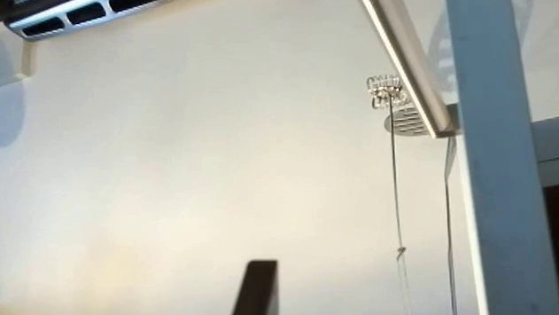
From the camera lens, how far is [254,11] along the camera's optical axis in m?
1.047

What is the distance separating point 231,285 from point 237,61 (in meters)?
0.348

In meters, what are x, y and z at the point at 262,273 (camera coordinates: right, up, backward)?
(-0.004, -0.026, -0.145)

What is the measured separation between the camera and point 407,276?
82.0 cm

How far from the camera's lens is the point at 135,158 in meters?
1.094

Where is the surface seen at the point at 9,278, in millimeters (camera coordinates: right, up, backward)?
(-465, -210, -1151)

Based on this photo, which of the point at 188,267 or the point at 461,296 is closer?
the point at 461,296

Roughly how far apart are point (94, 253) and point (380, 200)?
0.498m

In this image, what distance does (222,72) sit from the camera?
1.050 m

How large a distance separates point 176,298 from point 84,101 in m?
0.407

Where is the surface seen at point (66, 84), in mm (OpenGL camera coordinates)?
(-376, 127, -1207)

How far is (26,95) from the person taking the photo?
1.249m

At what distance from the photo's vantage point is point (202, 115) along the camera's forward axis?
3.445 feet

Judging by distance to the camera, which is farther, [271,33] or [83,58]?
[83,58]

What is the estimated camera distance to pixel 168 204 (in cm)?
103.8

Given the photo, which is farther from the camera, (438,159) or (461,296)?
(438,159)

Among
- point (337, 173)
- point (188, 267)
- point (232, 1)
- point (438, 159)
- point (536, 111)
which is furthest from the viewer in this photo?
point (232, 1)

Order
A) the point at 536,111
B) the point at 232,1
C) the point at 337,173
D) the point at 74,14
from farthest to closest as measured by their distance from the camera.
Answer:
the point at 74,14
the point at 232,1
the point at 337,173
the point at 536,111

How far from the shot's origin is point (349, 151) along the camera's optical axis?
0.908 metres

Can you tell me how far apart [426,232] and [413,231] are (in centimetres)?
1.8

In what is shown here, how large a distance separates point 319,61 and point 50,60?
0.547 meters

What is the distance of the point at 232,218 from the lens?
3.202ft

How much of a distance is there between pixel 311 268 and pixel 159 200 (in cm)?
29.4
